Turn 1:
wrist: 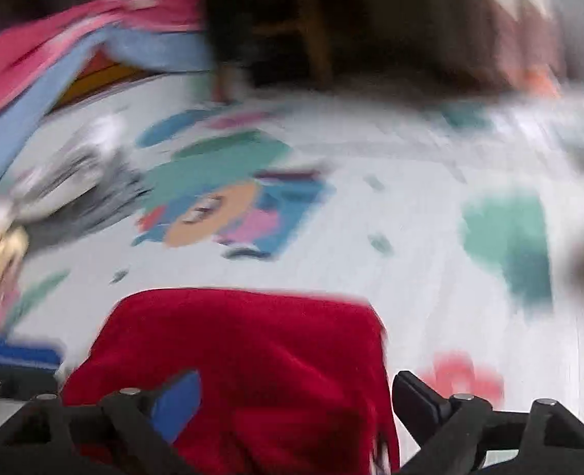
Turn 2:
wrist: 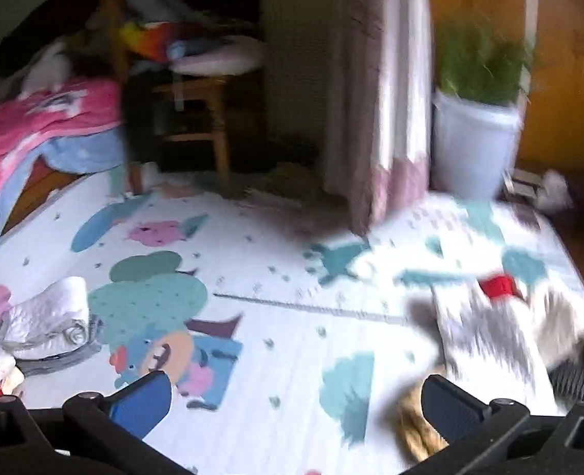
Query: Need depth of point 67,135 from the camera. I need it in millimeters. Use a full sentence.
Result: Measured from the camera, point 67,135 is 964 mm away.
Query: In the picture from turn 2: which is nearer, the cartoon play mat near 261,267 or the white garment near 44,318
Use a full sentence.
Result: Of the cartoon play mat near 261,267 and the white garment near 44,318, the lower depth value goes to the white garment.
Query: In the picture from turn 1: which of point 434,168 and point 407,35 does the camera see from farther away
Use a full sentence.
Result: Looking at point 434,168 and point 407,35, the one further back is point 407,35.
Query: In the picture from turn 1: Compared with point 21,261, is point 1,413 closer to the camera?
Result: Yes.
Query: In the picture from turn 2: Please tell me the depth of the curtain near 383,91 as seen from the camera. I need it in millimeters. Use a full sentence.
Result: The z-distance from the camera to the curtain near 383,91 is 773 mm.
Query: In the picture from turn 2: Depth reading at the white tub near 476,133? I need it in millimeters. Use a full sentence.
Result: The photo places the white tub near 476,133 at a depth of 1167 mm.
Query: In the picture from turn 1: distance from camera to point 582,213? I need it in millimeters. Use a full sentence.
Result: The photo places point 582,213 at a depth of 352 mm.
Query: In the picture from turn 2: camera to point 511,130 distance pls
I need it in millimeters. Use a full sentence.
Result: The depth of point 511,130 is 1155 mm.
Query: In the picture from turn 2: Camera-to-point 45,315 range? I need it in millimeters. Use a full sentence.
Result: The distance from the camera to point 45,315 is 637 mm.
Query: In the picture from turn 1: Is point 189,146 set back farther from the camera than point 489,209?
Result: Yes.
